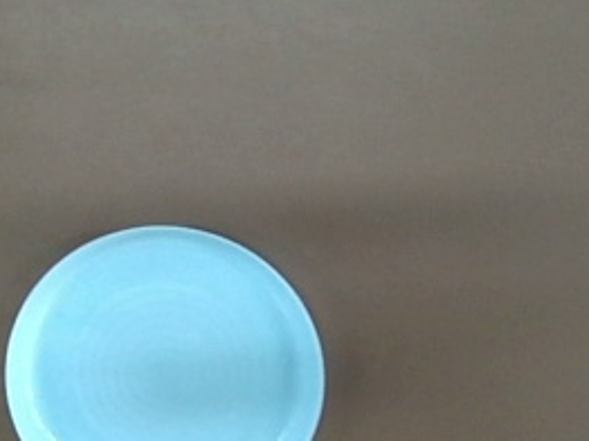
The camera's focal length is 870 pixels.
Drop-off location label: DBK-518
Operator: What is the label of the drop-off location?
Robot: It is DBK-518.
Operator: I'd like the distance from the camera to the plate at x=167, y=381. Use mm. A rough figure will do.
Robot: 509
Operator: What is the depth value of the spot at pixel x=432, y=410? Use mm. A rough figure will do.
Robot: 526
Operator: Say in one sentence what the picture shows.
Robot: The picture shows a light blue plate on a bare brownish-grey surface, partly cut off at the bottom.
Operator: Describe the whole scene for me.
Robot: A round, light blue plate sits on a plain brownish-grey surface, toward the lower left of the view. Its bottom edge is cut off by the frame. The rest of the surface is empty.
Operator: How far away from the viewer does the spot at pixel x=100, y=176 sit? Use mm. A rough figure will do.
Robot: 491
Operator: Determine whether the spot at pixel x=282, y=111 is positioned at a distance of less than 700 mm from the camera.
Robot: yep
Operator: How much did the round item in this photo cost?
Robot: The photo gives no way to tell what it cost.
